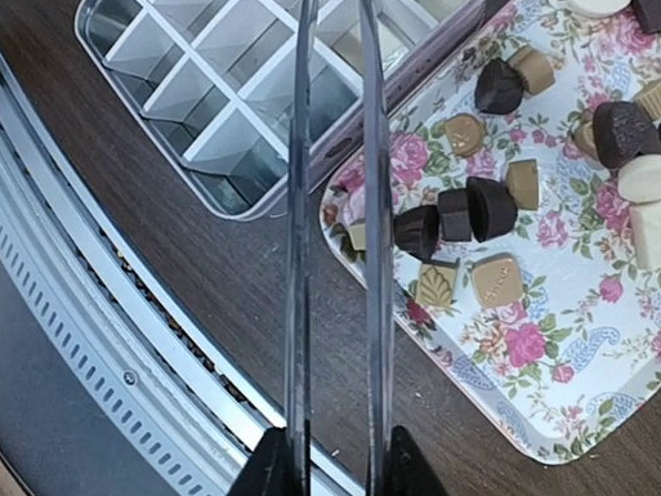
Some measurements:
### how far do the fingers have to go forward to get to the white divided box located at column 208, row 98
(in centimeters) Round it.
20 cm

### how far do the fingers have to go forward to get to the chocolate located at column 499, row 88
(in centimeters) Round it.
14 cm

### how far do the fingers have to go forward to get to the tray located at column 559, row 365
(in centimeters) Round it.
10 cm

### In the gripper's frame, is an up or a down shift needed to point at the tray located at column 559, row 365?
down

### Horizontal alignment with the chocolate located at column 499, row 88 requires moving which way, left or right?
right

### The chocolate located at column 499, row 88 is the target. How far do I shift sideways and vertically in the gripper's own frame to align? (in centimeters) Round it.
right: 8 cm, then up: 6 cm

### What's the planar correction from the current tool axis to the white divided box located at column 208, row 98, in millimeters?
left: 77 mm, then up: 47 mm

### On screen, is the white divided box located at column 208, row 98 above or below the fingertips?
above

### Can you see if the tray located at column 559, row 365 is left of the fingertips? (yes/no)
no

